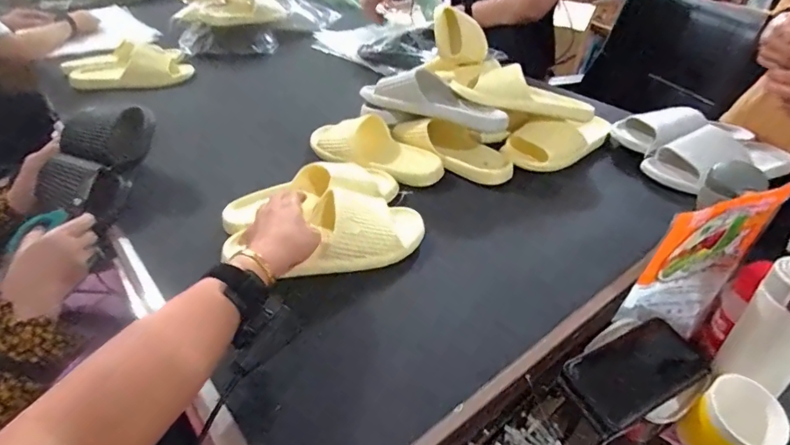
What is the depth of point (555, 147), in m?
0.792
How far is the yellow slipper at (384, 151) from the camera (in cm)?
78.1
